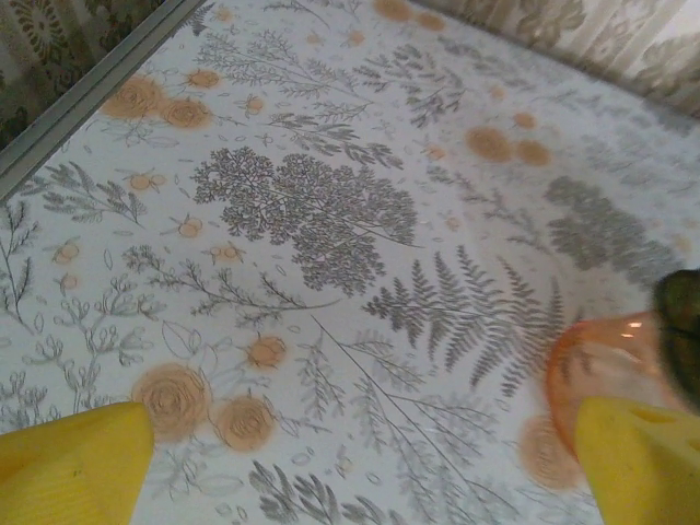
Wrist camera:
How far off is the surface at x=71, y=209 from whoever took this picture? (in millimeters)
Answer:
258mm
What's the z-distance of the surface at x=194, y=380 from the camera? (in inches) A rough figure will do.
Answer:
9in
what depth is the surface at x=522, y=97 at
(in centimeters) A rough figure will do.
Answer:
40cm
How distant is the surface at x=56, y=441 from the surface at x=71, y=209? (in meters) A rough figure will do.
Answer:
0.23m
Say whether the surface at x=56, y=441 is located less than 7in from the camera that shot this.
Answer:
Yes
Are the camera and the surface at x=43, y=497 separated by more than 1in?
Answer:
Yes
